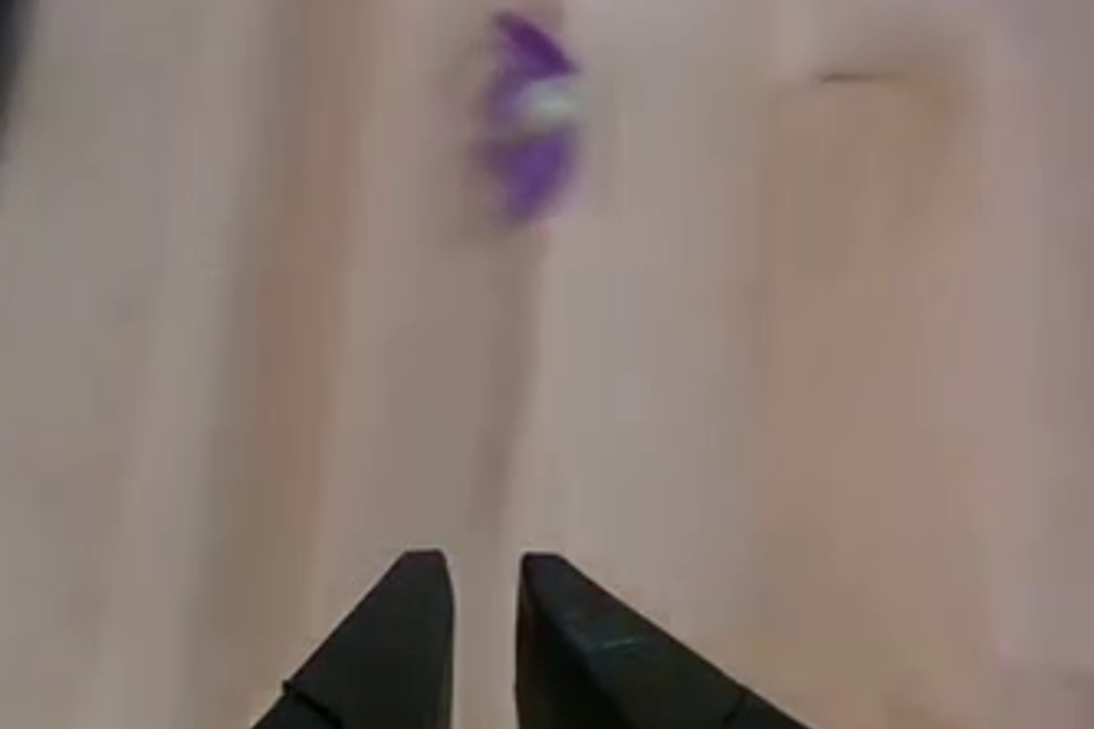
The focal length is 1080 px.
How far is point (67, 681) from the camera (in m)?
0.230
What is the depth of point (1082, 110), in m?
0.221
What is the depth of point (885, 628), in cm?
20.4
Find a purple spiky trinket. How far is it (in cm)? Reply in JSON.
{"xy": [533, 106], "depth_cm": 24.2}
